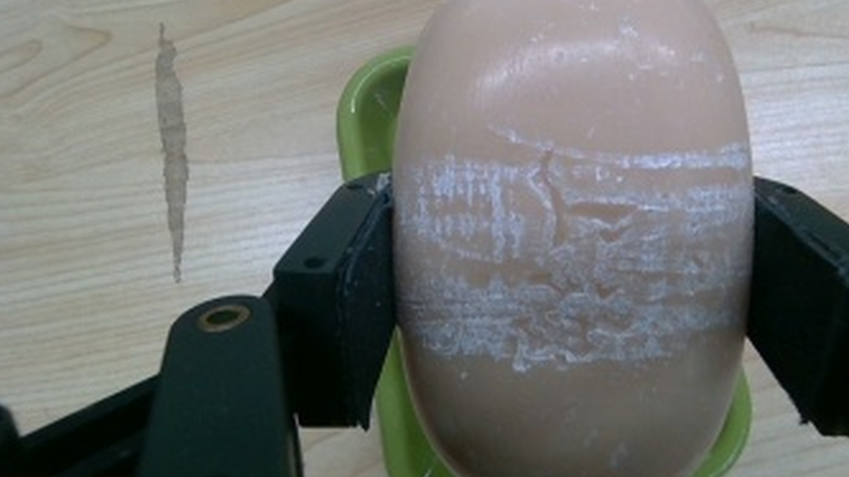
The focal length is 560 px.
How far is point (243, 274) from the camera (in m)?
0.18
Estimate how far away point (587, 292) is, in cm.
7.4
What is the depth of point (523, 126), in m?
0.07
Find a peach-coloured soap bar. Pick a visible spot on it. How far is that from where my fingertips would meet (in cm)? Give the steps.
Where the fingertips would meet: pixel (554, 241), depth: about 11.4 cm
Peach-coloured soap bar: pixel (572, 156), depth: about 7.3 cm
Ahead = object depth - fingertip depth = 7.3 - 11.4 = -4.1 cm
Right of the fingertips: about -0.1 cm
Down from the fingertips: about -1.4 cm
Distance = sqrt(ahead^2 + right^2 + down^2) = sqrt((-4.1)^2 + (-0.1)^2 + (-1.4)^2) = 4.3 cm
